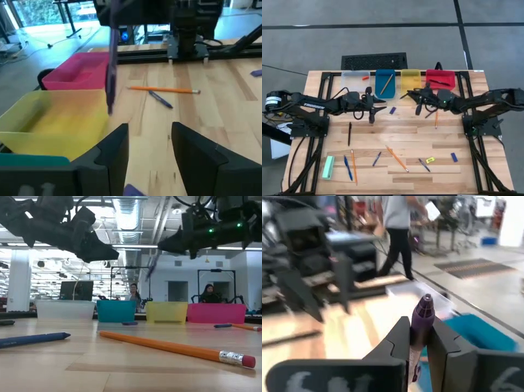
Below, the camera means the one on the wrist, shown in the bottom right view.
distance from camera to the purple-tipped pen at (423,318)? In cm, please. That's 8.8 cm.
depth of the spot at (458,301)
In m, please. The depth is 2.509 m.
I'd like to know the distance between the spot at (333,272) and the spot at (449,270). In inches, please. It comes to 139.6 in.
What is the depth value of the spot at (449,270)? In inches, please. The camera is 140.2 in from the spot at (449,270).
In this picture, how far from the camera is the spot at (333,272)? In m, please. The depth is 0.262 m.
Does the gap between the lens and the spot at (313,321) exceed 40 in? no
